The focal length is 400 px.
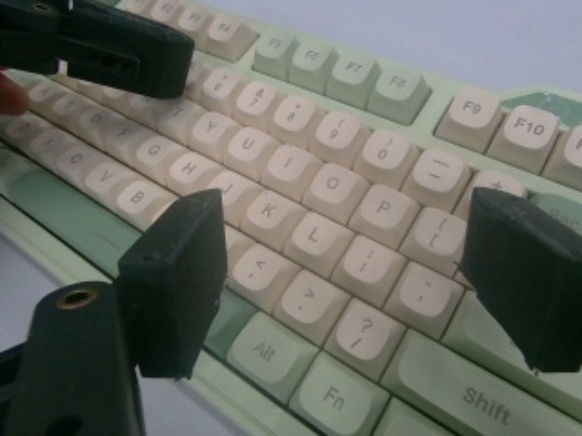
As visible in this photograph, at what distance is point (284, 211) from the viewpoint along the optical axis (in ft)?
0.436

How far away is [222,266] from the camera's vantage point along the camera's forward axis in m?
0.097

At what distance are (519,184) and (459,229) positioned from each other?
0.023m

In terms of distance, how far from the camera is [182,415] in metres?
0.139

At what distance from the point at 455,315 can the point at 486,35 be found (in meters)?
0.166

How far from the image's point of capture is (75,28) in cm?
13.9

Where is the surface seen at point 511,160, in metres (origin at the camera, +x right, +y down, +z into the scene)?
(0.073, -0.019, 0.125)

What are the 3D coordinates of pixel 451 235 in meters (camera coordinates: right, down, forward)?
(0.049, 0.005, 0.116)

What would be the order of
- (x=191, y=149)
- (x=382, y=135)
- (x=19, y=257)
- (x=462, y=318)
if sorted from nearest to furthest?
(x=462, y=318), (x=382, y=135), (x=191, y=149), (x=19, y=257)

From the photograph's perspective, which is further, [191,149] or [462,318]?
[191,149]

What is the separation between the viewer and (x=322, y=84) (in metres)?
0.156

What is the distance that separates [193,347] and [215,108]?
0.112 meters

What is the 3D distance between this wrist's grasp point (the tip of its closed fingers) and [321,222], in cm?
1.9

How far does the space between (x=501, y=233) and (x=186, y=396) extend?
0.386 feet

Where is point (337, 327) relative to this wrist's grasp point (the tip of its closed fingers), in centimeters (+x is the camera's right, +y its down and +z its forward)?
(-0.3, 2.5, -0.1)

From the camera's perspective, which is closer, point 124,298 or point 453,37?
point 124,298

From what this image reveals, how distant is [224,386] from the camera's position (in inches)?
4.59

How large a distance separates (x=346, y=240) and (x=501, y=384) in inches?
2.26

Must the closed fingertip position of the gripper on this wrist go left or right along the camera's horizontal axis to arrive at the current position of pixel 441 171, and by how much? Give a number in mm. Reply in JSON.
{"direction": "right", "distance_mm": 32}

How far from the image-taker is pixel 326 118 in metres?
0.143

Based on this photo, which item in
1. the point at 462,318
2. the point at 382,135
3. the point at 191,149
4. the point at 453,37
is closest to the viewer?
the point at 462,318

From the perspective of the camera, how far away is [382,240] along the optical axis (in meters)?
0.124

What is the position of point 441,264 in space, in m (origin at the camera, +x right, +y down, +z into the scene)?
(0.045, 0.014, 0.115)

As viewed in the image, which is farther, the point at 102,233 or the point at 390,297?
the point at 102,233

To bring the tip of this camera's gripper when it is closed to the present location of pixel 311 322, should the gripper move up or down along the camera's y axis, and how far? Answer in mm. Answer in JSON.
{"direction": "down", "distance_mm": 24}

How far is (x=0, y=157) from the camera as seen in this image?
17.5 cm

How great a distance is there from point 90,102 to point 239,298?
0.392 ft
